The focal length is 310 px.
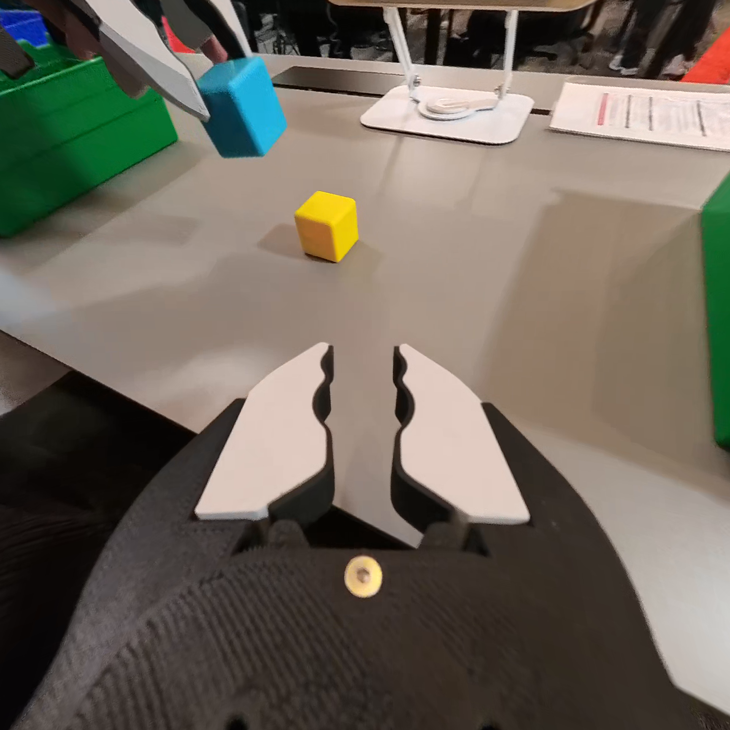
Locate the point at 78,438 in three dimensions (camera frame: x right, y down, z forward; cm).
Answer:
(-25.1, 6.5, 26.9)

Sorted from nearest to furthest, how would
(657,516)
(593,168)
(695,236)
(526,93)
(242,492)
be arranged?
1. (242,492)
2. (657,516)
3. (695,236)
4. (593,168)
5. (526,93)

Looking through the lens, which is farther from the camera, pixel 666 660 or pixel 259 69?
pixel 259 69

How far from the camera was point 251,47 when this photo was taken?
6.293 feet

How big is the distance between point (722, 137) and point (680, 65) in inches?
134.06

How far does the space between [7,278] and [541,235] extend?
0.529 meters

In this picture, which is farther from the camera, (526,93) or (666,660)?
(526,93)

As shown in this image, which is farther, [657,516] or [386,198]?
[386,198]

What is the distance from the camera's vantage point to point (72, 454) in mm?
261

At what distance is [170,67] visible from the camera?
17.7 cm

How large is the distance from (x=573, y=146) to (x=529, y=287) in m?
0.271

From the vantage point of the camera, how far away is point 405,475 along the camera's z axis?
72 millimetres

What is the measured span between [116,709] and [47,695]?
0.013 meters

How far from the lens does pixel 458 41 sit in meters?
1.763

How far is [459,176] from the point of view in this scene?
1.188 feet

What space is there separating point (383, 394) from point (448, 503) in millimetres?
147

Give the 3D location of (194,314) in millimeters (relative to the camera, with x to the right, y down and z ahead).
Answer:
(-147, -44, 264)

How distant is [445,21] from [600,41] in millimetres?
1407

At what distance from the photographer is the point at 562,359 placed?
220 millimetres

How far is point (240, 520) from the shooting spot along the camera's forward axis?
0.063 metres

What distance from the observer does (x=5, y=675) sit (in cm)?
13.9

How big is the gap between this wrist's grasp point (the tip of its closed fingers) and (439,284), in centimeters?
15.2

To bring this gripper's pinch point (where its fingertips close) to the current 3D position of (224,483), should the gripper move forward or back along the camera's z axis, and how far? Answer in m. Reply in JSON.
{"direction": "back", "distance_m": 0.076}

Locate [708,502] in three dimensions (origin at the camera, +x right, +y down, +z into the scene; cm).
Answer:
(18.6, 7.4, 16.6)

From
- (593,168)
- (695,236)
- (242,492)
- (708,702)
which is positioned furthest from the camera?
(593,168)

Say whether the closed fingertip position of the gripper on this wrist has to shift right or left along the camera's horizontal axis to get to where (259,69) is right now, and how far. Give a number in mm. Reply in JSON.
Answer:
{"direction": "left", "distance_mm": 69}

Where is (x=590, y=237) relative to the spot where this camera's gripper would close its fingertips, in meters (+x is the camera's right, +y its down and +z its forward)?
(0.213, -0.113, 0.143)
